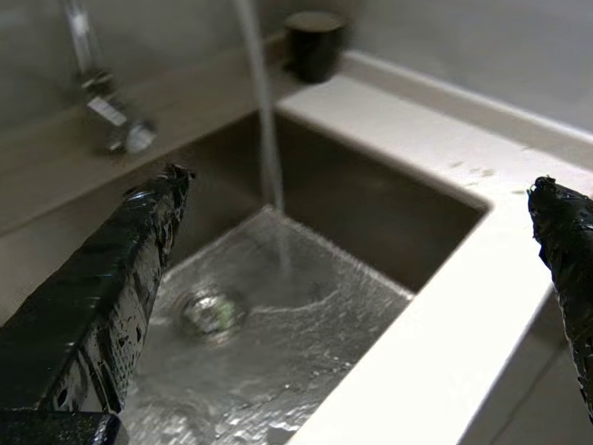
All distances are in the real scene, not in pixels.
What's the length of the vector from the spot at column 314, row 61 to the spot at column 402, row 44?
14.5 cm
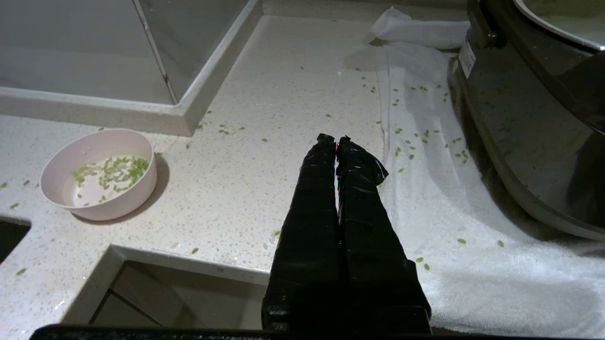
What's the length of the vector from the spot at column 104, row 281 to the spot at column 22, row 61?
31.3 cm
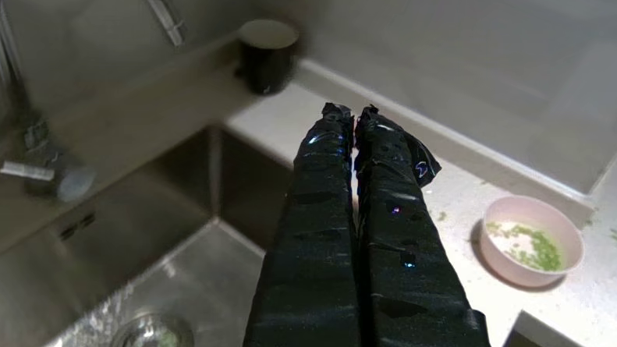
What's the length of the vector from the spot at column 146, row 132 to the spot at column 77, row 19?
17.9 cm
